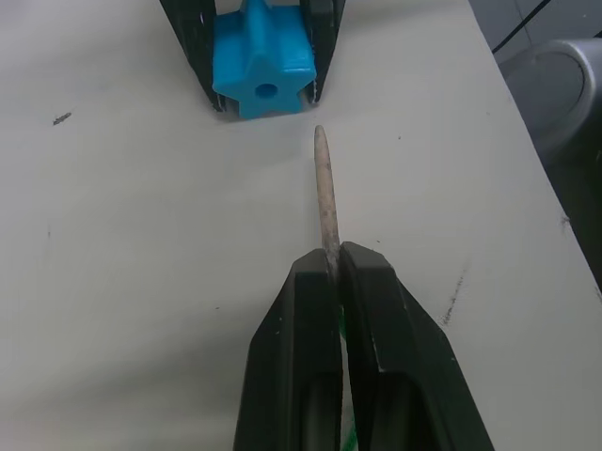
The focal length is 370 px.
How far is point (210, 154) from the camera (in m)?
0.13
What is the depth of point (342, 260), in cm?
9.0
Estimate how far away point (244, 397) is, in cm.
5.9
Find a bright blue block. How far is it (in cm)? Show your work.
Pixel: (264, 65)
Opposite edges: (213, 59), (312, 59)
Span in the image = 312 − 213 = 99 px
Physical span ≈ 3.2 cm
Distance from the camera = focal length × physical span ÷ span in the image = 370 × 3.2 ÷ 99 = 12.0 cm
